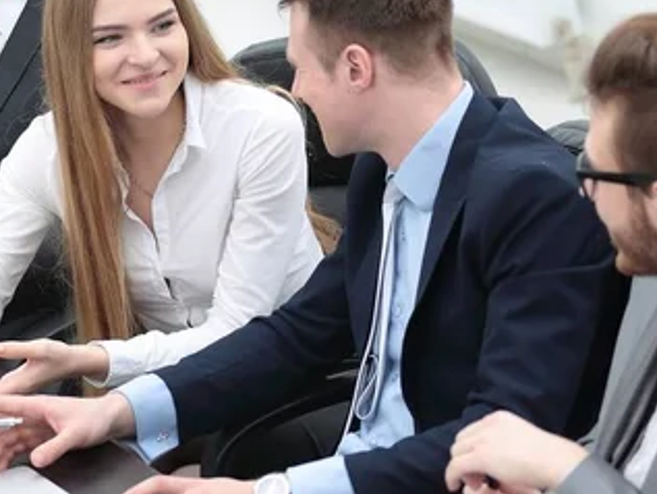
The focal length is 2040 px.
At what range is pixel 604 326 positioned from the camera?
2628 mm

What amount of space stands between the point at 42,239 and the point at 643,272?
1384 millimetres

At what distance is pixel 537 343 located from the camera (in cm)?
257

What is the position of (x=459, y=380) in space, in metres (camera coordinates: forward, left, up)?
(2.75, -0.18, -0.18)

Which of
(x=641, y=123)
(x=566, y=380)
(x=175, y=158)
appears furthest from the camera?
(x=175, y=158)

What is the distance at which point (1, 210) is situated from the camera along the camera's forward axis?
329 cm

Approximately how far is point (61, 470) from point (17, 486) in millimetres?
75

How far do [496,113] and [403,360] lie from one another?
360 millimetres

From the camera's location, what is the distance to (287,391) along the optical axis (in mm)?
2984

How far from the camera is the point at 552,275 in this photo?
8.51 ft

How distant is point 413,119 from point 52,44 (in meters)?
0.66

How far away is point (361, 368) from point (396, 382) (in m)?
0.06

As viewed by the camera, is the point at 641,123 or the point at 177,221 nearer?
the point at 641,123

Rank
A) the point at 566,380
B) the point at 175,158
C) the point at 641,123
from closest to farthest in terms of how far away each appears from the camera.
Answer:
1. the point at 641,123
2. the point at 566,380
3. the point at 175,158

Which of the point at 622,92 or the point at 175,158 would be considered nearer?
the point at 622,92

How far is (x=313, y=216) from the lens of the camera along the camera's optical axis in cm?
344

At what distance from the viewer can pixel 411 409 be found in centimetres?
281

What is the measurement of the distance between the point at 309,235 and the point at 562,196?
77cm

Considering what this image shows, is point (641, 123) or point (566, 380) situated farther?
point (566, 380)

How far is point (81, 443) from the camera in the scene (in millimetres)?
2656

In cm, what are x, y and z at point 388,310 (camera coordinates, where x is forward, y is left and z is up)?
(283, -8, -9)

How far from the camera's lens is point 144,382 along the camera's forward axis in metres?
2.81

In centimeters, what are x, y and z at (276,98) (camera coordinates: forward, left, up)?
(327, 8, 24)
